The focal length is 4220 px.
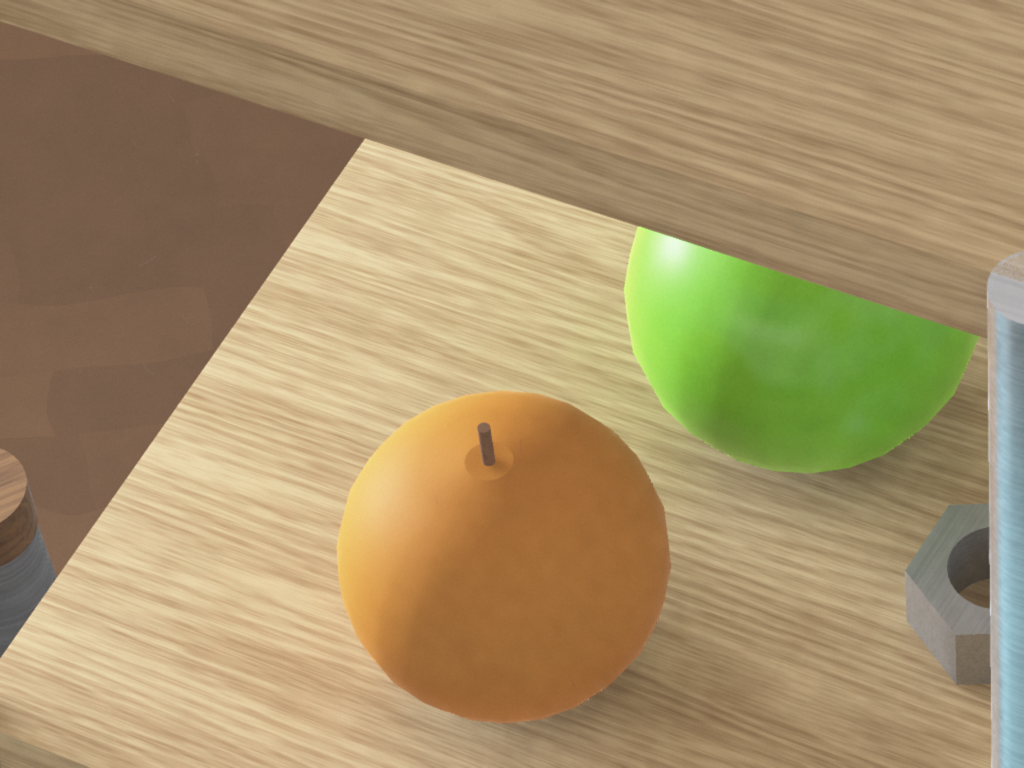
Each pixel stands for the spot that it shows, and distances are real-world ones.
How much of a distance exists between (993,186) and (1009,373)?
28 millimetres

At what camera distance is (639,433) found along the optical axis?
882 millimetres

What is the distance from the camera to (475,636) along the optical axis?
798 mm

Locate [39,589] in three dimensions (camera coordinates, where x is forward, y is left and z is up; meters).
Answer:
(1.156, 0.129, -0.056)

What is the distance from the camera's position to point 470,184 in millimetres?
932

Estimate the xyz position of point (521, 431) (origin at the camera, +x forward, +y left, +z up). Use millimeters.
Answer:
(809, -2, -9)

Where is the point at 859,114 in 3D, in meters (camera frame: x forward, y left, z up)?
(0.610, -0.050, 0.039)

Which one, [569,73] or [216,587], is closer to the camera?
[569,73]

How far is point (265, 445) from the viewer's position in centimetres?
88.9

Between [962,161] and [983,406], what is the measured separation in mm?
280

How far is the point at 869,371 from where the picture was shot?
827 mm

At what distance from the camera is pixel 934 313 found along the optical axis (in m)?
0.602

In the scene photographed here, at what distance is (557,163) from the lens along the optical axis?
618 millimetres

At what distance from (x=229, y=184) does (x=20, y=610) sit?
68.64 inches

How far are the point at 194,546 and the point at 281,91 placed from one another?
0.250 metres

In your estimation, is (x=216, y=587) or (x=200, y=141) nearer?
(x=216, y=587)

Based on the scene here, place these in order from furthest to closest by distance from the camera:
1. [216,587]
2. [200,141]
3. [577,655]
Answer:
[200,141] → [216,587] → [577,655]

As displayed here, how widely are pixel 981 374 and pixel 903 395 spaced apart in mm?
54

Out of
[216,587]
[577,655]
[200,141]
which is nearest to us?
[577,655]

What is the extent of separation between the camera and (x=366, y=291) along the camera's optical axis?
914 mm

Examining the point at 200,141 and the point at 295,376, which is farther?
the point at 200,141

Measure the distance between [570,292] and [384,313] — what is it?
0.040 metres

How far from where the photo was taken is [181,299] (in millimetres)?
2822
